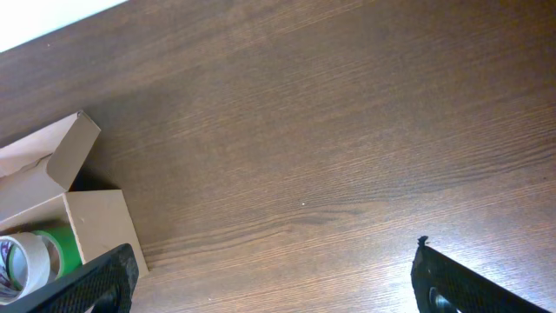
Under 8 inches from the camera, the spot at (124, 51)?
A) No B) Yes

A

Given 20 inches, is the spot at (221, 281) nearer the camera than that?
A) No B) Yes

B

Which is nearer to the camera, would you say: the spot at (184, 173) or the spot at (80, 223)?
A) the spot at (80, 223) B) the spot at (184, 173)

A

